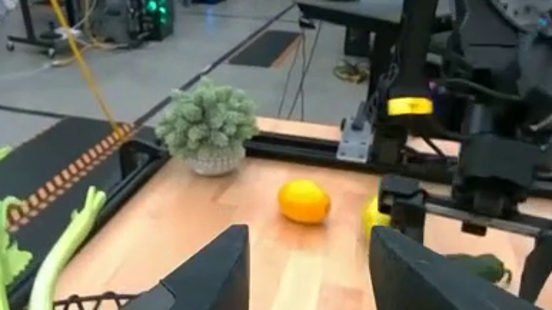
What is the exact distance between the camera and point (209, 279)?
7.7 centimetres

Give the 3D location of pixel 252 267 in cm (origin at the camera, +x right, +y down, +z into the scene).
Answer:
(-2.9, 13.7, 55.8)

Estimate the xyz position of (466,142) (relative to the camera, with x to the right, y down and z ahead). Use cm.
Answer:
(17.2, -1.1, 42.2)

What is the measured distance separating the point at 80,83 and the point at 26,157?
1.284 meters

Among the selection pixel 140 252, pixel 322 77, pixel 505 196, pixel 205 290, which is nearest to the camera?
pixel 205 290

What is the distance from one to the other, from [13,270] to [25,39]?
479.0 centimetres

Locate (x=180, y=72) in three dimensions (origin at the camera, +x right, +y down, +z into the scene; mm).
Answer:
(-813, -704, 3966)

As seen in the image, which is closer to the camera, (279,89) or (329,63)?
(279,89)

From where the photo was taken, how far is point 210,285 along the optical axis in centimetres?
7.5

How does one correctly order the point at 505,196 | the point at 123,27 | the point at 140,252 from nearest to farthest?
the point at 505,196, the point at 140,252, the point at 123,27

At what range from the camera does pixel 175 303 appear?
0.068 meters

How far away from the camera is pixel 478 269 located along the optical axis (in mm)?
529

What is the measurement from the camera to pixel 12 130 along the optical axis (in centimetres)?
283.6

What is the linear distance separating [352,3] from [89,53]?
11.784 ft

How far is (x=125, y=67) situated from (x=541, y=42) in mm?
4012

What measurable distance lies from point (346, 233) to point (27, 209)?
1.858m

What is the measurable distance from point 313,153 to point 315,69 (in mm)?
3518

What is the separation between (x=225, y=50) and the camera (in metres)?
4.595

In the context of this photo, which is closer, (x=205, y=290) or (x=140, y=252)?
(x=205, y=290)

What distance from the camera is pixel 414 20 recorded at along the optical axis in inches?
26.08

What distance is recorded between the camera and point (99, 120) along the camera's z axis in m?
2.996

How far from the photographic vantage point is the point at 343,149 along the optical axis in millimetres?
810

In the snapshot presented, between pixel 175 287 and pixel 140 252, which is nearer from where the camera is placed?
pixel 175 287
